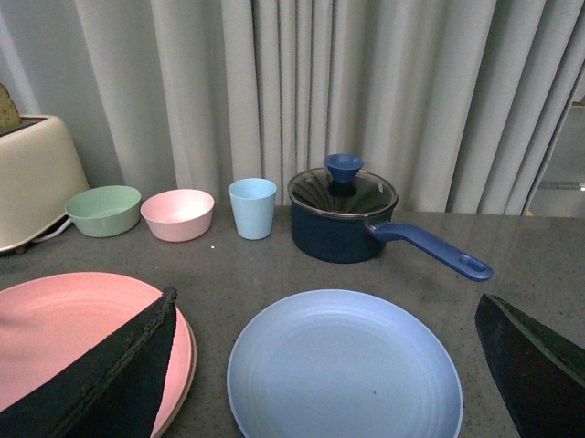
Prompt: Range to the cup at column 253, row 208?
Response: 57.0 cm.

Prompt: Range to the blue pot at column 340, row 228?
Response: 51.1 cm.

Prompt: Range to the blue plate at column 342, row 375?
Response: 37.5 cm.

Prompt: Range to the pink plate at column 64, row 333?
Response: 41.3 cm.

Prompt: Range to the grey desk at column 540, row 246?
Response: 60.5 cm.

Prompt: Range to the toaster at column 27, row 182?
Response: 56.0 cm.

